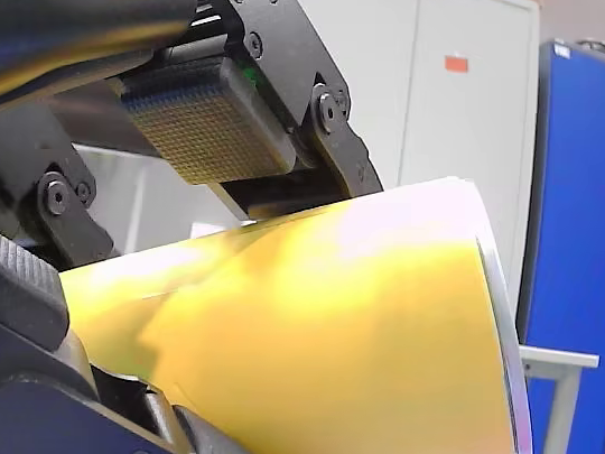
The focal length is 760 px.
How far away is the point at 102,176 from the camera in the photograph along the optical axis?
2.397 meters

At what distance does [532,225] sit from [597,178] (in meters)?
0.312

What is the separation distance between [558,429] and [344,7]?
1.514 meters

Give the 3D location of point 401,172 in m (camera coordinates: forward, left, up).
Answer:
(2.360, -0.309, 0.173)

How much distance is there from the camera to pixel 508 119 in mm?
2428

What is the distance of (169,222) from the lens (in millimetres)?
2426

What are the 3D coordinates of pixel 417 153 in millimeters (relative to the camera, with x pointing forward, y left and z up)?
(2370, -361, 235)

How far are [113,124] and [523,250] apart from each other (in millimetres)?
1372

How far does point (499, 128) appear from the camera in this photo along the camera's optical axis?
2418 millimetres

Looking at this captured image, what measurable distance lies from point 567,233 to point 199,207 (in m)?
1.219

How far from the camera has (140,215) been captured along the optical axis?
241.0 centimetres

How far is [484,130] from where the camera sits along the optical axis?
7.905ft

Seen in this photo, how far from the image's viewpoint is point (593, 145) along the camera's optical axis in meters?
2.455

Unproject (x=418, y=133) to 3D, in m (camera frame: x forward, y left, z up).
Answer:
(2.378, -0.368, 0.297)

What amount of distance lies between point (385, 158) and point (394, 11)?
0.520 m

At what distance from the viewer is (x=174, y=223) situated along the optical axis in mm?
2429

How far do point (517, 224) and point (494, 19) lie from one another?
721 millimetres

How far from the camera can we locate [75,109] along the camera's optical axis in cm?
223.3
